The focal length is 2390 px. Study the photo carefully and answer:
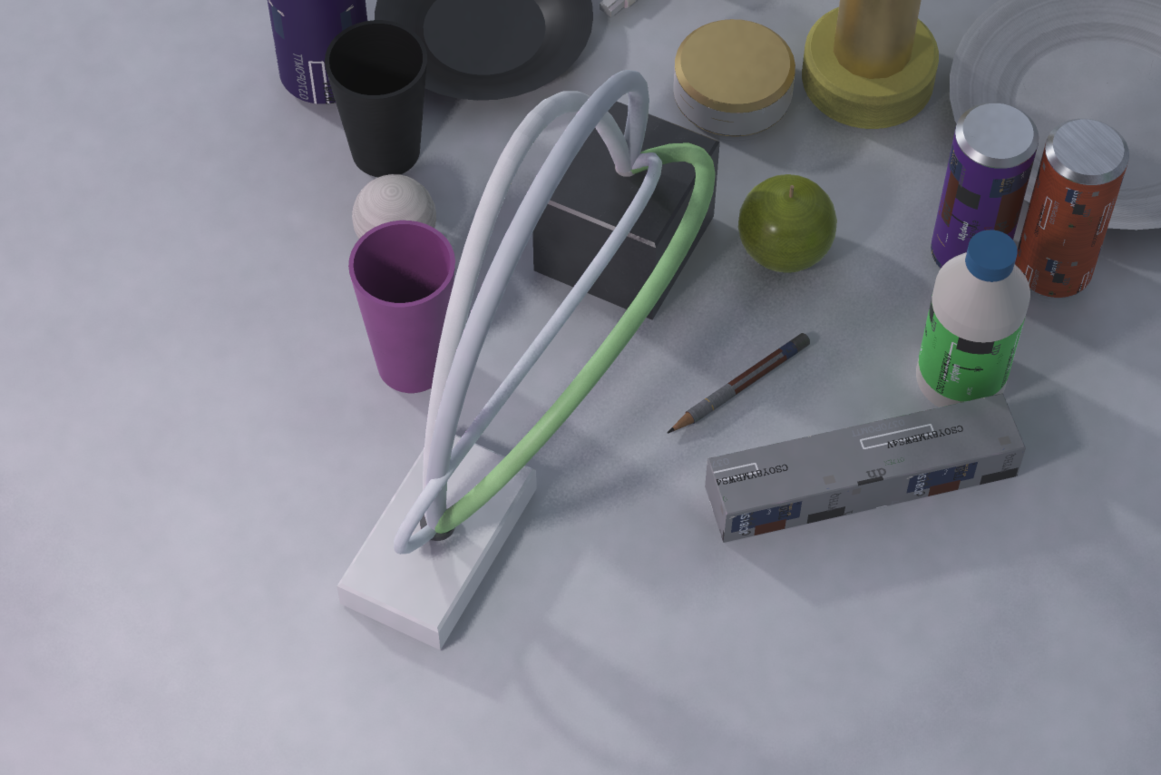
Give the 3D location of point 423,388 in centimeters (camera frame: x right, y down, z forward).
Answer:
(-10.3, 0.1, 156.9)

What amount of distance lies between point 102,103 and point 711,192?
1.635 feet

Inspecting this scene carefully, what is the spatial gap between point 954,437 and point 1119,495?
0.12 m

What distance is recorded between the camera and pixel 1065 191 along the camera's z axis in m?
1.51

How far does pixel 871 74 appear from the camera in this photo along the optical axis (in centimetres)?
166.6

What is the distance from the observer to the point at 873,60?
1653 mm

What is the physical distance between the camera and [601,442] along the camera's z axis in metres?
1.55

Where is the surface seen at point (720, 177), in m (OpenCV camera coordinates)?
(0.098, -0.147, 1.667)

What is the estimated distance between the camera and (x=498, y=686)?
145.8cm

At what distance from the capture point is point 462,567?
147.0cm

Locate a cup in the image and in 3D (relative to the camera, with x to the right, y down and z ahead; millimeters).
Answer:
(404, 277), at (-114, -71, 1544)

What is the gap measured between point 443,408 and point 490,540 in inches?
5.86

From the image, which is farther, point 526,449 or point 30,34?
point 30,34

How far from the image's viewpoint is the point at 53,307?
5.274 feet

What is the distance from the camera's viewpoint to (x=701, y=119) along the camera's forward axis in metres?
1.68

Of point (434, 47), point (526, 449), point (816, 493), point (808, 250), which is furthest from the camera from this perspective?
point (434, 47)

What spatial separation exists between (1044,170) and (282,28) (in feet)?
1.72

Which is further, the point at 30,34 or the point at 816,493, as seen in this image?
the point at 30,34

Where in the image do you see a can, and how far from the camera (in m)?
(734, 77), 1.670 m
